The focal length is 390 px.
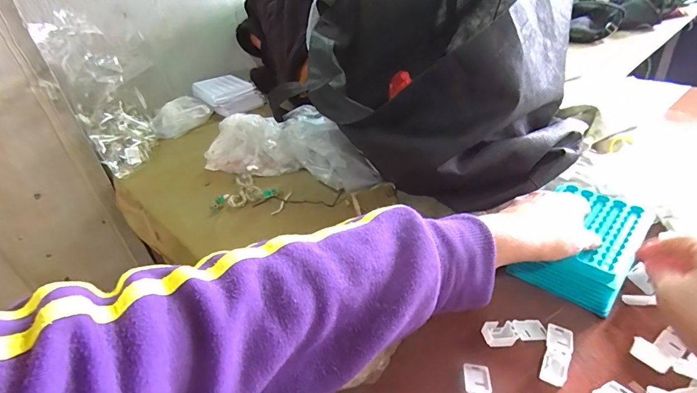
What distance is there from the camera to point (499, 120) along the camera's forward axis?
0.358m

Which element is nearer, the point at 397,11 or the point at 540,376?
the point at 540,376

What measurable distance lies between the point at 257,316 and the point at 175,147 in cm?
56.8

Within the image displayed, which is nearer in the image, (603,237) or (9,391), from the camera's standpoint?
(9,391)

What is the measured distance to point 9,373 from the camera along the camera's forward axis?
0.461 feet

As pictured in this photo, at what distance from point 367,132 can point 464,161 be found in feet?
0.337

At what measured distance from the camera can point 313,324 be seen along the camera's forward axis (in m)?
0.207

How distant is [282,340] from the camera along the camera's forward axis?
0.642ft

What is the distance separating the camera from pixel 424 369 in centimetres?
32.7

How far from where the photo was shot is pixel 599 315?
35.9 centimetres

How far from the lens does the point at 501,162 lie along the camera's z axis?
1.298ft

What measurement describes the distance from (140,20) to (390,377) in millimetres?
739

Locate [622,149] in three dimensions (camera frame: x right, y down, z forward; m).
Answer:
(0.378, -0.064, 0.539)

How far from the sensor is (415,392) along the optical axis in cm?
31.4

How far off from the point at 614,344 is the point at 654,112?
537mm

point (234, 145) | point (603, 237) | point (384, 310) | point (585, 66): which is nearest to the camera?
point (384, 310)

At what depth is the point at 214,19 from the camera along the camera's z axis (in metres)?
0.868

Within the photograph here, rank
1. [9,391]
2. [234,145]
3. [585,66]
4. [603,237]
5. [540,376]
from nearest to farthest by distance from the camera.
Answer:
[9,391] < [540,376] < [603,237] < [234,145] < [585,66]

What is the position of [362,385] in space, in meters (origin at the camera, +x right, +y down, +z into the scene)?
(0.012, 0.155, 0.320)

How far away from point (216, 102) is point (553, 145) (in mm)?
601

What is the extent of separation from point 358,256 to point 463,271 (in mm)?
80

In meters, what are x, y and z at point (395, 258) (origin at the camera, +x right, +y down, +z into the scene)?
(0.029, 0.038, 0.242)

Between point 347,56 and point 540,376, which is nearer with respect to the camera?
point 540,376
